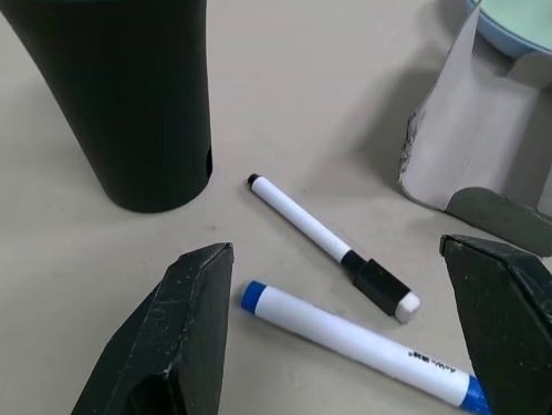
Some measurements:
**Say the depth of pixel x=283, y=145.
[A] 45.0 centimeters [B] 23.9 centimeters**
B

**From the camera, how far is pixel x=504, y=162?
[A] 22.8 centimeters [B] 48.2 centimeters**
A

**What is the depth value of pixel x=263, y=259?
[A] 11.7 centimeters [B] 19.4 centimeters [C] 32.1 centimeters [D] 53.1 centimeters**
B

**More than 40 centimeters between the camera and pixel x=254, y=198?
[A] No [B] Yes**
A

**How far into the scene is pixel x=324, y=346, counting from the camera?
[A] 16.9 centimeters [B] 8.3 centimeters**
A

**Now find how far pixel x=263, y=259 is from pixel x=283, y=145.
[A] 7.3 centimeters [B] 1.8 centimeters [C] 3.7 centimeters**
A

